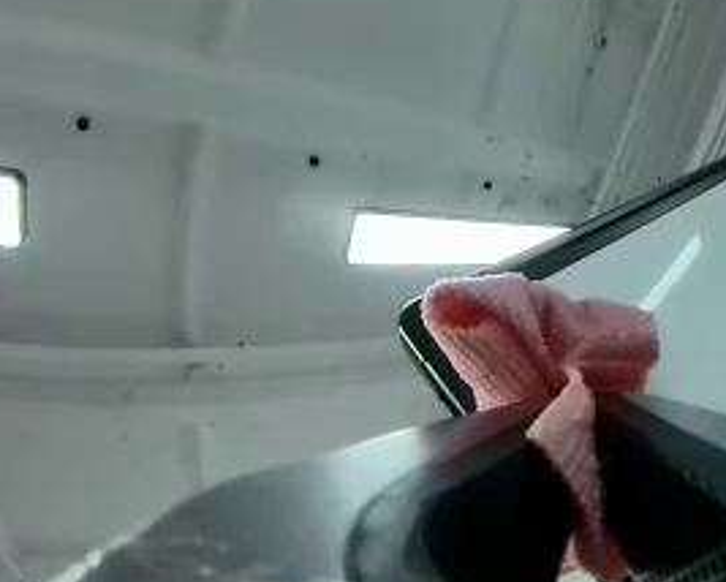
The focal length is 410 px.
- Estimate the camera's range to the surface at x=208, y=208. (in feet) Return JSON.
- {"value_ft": 6.8}
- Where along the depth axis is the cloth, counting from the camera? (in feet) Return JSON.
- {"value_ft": 0.4}
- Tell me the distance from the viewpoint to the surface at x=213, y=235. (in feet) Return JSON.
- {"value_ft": 7.0}
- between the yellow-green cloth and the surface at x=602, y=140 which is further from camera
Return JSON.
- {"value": null}
